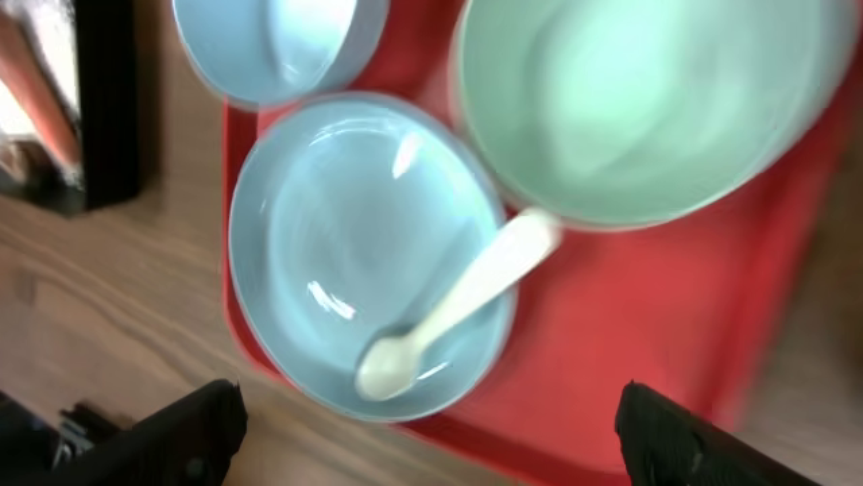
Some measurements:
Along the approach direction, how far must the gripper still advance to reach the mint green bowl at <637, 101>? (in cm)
Roughly 12.9 cm ahead of the tips.
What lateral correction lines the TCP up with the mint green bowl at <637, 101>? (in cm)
Probably 9.2 cm to the right.
